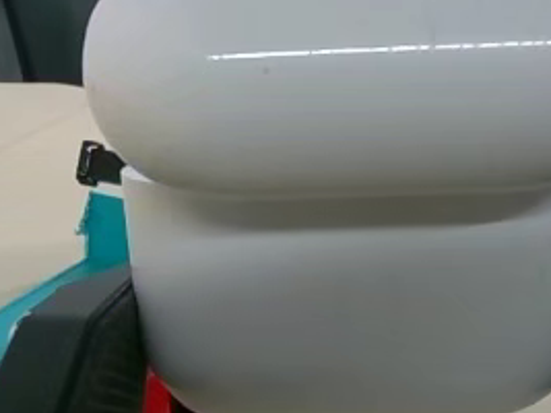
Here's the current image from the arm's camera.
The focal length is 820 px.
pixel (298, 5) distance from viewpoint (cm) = 8
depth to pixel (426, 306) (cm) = 8
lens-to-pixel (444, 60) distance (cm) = 7
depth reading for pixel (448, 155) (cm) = 7
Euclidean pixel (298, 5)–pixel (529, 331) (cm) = 4
